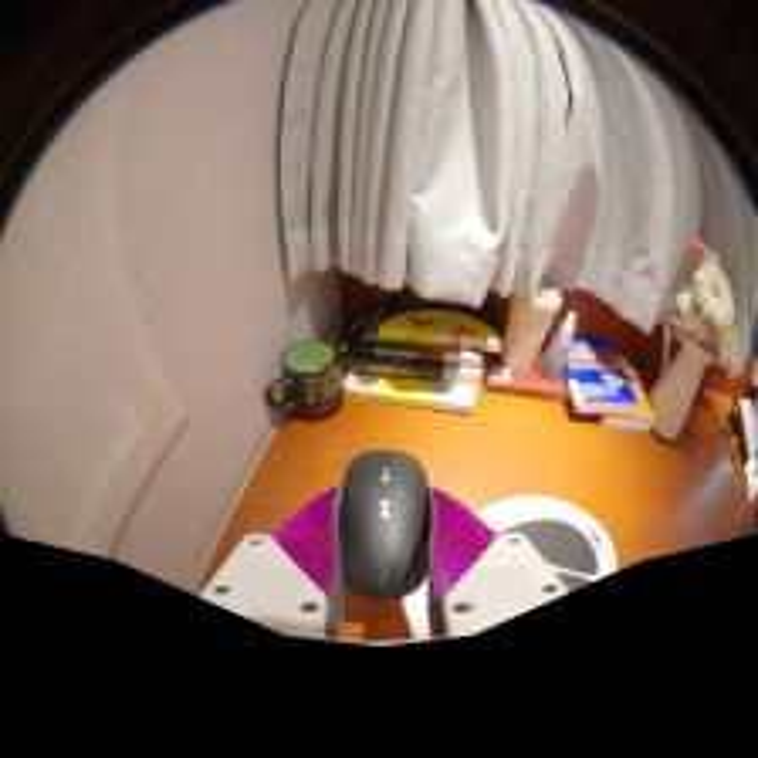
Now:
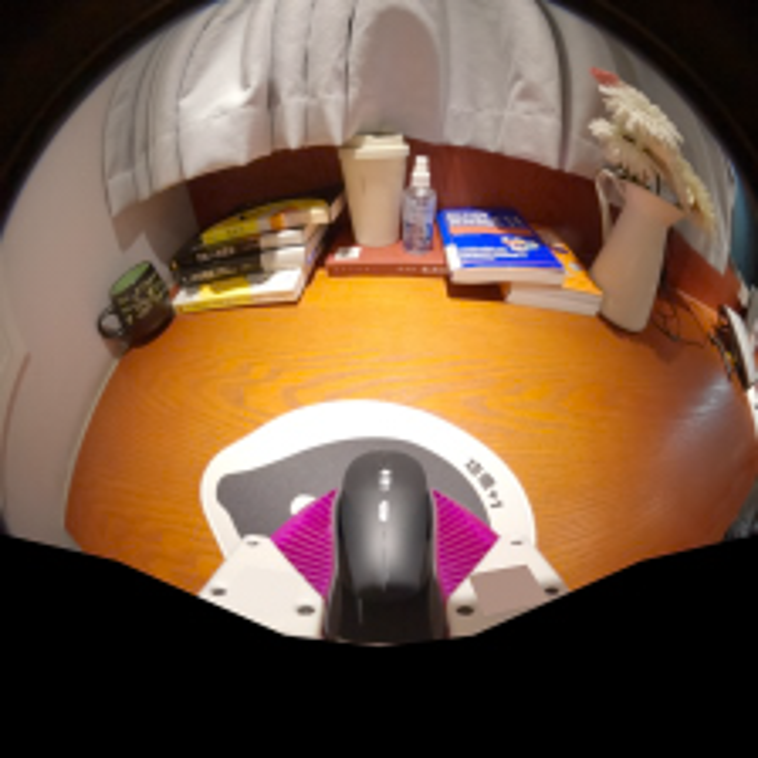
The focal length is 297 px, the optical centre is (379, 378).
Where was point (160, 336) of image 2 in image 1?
[331, 417]
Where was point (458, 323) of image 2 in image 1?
[577, 441]
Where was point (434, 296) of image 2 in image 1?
[559, 418]
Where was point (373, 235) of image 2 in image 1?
[520, 361]
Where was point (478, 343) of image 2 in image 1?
[589, 457]
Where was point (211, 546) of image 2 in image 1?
hidden
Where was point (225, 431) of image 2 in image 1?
hidden
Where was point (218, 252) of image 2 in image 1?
[400, 352]
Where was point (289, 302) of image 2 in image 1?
[466, 414]
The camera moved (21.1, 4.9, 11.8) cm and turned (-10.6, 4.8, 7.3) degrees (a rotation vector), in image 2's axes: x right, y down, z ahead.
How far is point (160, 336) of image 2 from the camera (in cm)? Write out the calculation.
Match in image 1: (331, 417)
Lens distortion: too large to triangulate
Depth ≈ 33.9 cm
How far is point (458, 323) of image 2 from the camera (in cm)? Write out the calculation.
Match in image 1: (577, 441)
Lens distortion: too large to triangulate
Depth ≈ 32.2 cm
